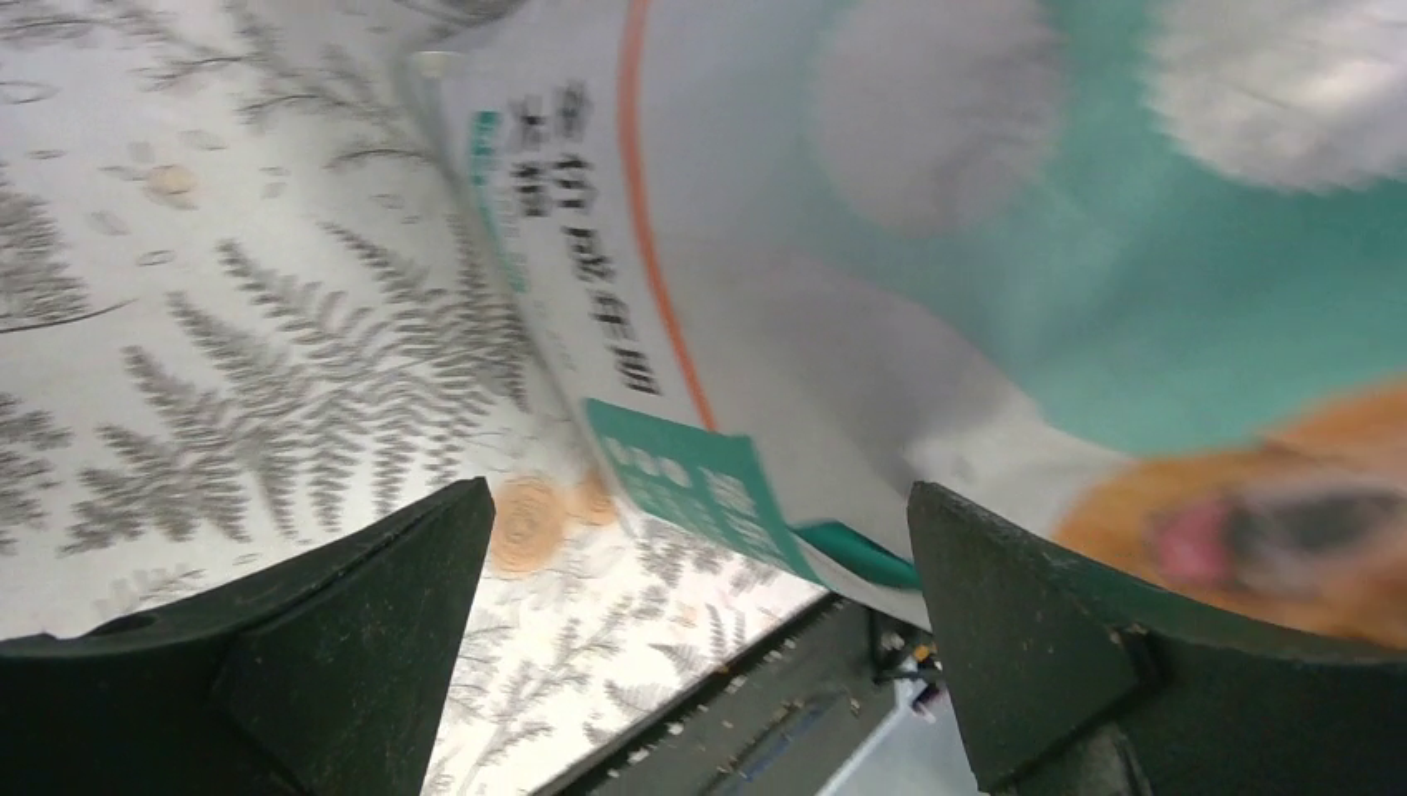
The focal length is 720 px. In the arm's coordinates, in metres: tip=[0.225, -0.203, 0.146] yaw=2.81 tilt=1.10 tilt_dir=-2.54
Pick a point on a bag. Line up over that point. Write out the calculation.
Bag: at (929, 249)
Where the gripper would land: (389, 440)
Error right in the image ≈ 0.010 m
Error up in the image ≈ 0.047 m
Image right, in the arm's axes = (cos(yaw), sin(yaw)) = (cos(2.81), sin(2.81)) = (-0.946, 0.326)
Image up, in the arm's axes = (-sin(yaw), cos(yaw)) = (-0.326, -0.946)
Move = error right × image right + error up × image up = 0.010 × (-0.946, 0.326) + 0.047 × (-0.326, -0.946) = (-0.025, -0.041) m
New position = tip + move = (0.225, -0.203) + (-0.025, -0.041) = (0.200, -0.244) m
Length of the move = √((-0.025)² + (-0.041)²) = 0.048 m
Lined up already (within 0.02 m)? 0.048 ≥ 0.02, so no
